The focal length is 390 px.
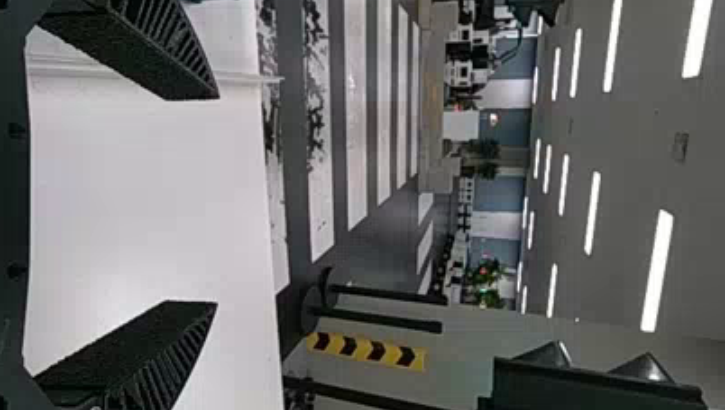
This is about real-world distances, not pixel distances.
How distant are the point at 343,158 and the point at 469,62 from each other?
6483mm

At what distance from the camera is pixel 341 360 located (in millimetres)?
2581

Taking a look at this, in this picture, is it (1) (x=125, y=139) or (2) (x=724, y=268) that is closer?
(1) (x=125, y=139)

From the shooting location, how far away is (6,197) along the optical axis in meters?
0.12

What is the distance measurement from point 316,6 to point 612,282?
4.65m

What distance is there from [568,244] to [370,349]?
6.02 metres

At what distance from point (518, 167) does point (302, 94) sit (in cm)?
1058.1

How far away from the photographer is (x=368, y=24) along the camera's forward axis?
11.525 ft

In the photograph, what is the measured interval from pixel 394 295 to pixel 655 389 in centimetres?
162.0

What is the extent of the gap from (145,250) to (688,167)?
4077 millimetres

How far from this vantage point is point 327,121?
2.76 meters

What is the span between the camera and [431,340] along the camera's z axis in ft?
8.61

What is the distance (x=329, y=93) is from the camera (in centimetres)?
275.0

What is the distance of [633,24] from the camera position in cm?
464.9

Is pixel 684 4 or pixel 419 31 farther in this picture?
pixel 419 31

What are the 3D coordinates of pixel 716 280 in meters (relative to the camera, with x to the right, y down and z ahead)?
(2.484, 0.532, 2.761)

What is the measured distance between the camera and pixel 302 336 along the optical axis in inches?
101.40

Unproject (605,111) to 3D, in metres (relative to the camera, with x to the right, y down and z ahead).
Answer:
(3.475, -1.347, 5.597)

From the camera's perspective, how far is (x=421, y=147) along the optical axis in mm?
6528

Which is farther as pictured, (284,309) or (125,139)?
(284,309)

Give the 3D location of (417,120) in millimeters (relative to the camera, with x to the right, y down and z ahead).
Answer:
(858, -1330, 6128)

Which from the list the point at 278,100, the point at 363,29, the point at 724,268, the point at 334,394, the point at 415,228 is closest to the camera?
the point at 334,394

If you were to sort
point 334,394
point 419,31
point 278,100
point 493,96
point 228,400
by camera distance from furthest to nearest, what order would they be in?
point 493,96
point 419,31
point 278,100
point 334,394
point 228,400
